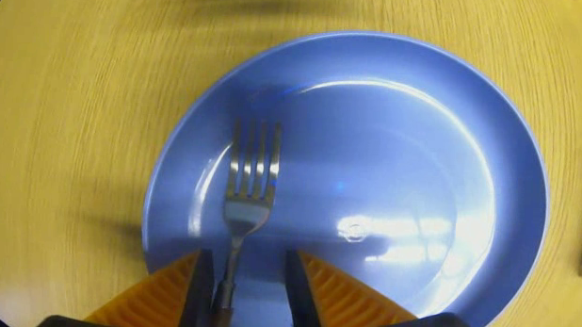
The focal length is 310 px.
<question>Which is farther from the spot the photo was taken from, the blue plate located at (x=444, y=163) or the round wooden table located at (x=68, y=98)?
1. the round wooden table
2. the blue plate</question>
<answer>1</answer>
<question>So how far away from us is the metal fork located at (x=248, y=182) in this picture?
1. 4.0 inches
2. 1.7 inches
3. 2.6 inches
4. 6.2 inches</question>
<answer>4</answer>
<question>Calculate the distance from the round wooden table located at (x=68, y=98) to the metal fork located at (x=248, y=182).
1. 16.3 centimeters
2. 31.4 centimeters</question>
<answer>1</answer>
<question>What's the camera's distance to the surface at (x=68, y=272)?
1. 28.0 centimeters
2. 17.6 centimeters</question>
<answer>2</answer>
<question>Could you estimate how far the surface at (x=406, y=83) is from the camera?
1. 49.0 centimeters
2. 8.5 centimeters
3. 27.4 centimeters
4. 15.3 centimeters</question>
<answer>4</answer>
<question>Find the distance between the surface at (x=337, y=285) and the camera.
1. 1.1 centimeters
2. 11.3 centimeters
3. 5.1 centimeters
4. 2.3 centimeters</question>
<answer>2</answer>
